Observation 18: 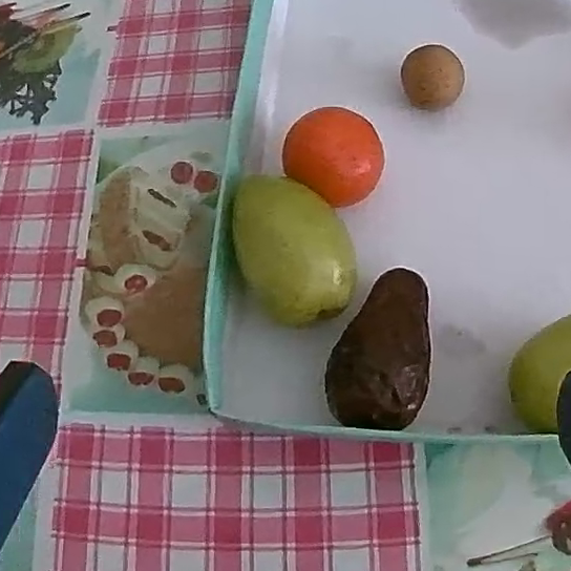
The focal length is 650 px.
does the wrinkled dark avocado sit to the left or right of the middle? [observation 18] Right.
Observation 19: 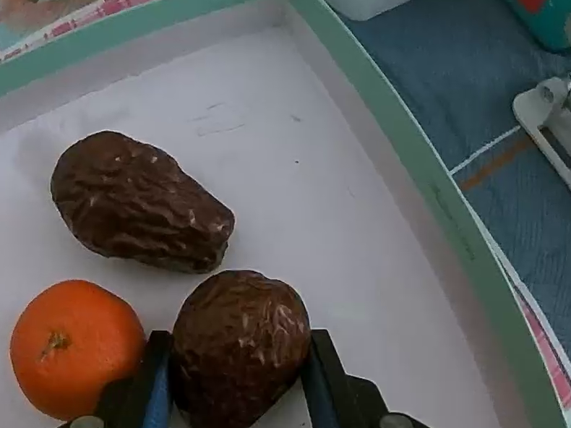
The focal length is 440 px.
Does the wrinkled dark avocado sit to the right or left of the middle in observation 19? Left.
